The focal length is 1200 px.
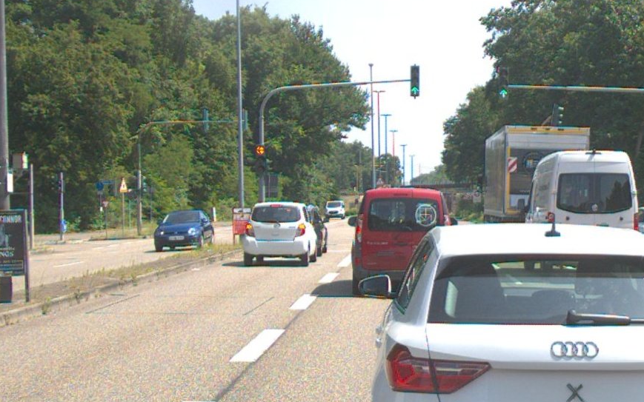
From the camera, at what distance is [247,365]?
11584 mm

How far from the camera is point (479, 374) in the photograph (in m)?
4.86

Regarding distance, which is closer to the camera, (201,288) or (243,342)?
(243,342)

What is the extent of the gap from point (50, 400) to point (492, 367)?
5513 millimetres

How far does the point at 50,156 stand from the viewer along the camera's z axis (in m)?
80.6

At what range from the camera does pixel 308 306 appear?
715 inches

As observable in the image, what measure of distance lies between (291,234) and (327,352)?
17044 mm

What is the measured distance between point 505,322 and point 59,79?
79.1m

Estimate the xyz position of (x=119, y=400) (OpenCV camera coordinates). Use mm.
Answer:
(-1564, 1478, 9534)

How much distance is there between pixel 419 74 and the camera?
4637 cm

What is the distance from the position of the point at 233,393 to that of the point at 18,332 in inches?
216

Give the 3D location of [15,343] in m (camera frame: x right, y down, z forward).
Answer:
(-3.32, 1.48, 13.47)

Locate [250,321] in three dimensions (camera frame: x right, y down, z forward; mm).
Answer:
(-928, 1503, 15808)

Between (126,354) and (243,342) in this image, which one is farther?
(243,342)

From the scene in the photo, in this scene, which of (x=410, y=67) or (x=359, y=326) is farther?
(x=410, y=67)

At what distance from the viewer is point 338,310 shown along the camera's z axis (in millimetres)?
17452

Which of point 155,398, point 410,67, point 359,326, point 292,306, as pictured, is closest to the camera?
point 155,398

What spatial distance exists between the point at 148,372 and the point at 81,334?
3.51 metres

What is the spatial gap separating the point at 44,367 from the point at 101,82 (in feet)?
235

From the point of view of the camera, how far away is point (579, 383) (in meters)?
4.79

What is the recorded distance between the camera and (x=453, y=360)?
4.85 metres

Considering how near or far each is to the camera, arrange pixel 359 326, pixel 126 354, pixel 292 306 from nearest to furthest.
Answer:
pixel 126 354
pixel 359 326
pixel 292 306

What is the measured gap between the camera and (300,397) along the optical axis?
954cm
